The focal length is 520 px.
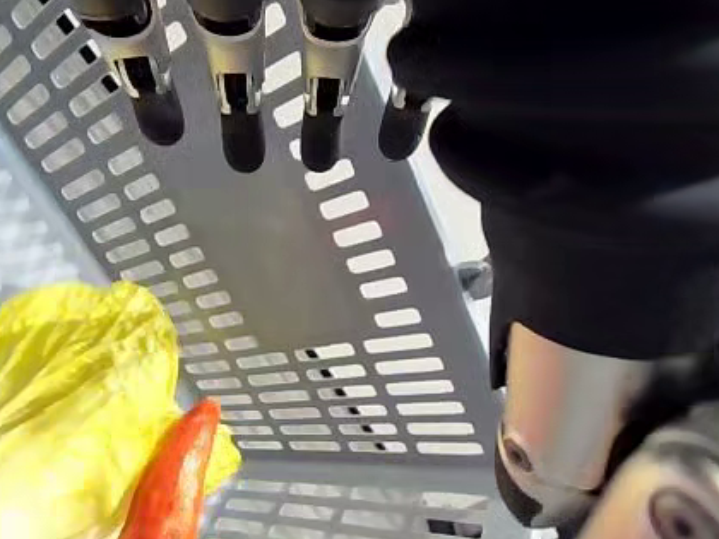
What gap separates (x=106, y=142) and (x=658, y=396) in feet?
0.84

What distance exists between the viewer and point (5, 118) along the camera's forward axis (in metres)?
0.27

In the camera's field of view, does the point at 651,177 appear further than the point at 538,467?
No

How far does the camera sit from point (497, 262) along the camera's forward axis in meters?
0.09

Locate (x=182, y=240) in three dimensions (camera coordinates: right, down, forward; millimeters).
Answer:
(-95, -16, 273)

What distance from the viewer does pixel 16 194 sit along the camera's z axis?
272mm

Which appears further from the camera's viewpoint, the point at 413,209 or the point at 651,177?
the point at 413,209

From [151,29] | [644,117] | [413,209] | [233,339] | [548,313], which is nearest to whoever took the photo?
[644,117]

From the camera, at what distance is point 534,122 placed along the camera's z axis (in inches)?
2.64

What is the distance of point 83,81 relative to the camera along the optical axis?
0.781 feet

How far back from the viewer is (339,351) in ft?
0.91

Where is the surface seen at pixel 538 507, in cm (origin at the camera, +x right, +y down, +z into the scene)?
(3.6, 4.7, 10.9)

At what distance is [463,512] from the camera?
10.58 inches

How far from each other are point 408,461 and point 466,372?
78 mm

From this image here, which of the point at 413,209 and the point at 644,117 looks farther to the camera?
the point at 413,209

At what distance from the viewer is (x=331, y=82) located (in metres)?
0.15

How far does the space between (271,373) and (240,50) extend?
0.21 metres

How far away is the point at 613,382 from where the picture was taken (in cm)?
8.5

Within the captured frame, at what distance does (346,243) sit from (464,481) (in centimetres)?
14.3

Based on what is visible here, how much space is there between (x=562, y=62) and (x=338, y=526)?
278 millimetres

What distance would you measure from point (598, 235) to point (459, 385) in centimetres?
20.1

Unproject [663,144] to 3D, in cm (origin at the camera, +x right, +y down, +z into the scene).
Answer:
(3.7, -1.5, 6.4)

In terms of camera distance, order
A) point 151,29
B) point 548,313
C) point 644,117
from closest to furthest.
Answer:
point 644,117
point 548,313
point 151,29
